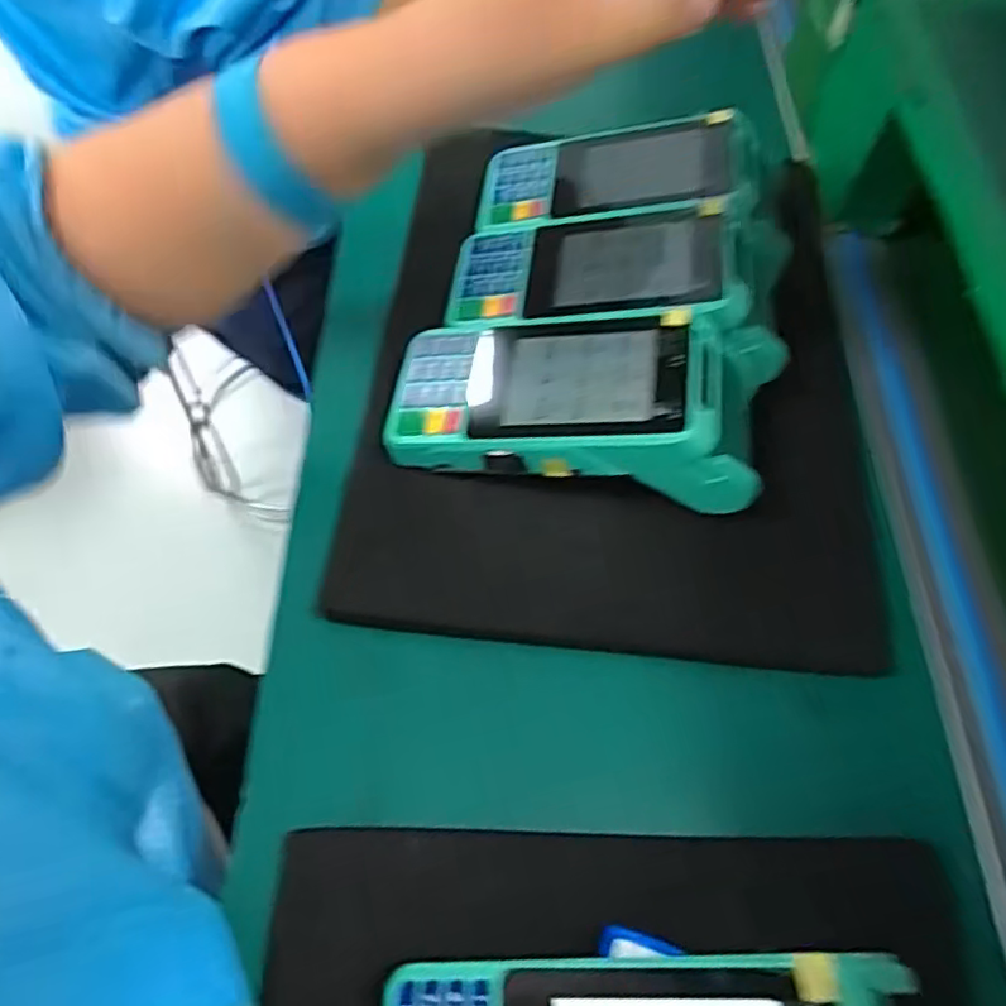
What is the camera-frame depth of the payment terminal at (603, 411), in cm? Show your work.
Edge pixels: (398, 372), (751, 426)
Real size parallel to the image plane ≈ 16.6 cm
Apparent size = √((751 - 398)² + (426 - 372)²) = 357 px
Focal length ≈ 760 px
Depth = focal length · real size / apparent size = 760 · 16.6 / 357 = 35.3 cm
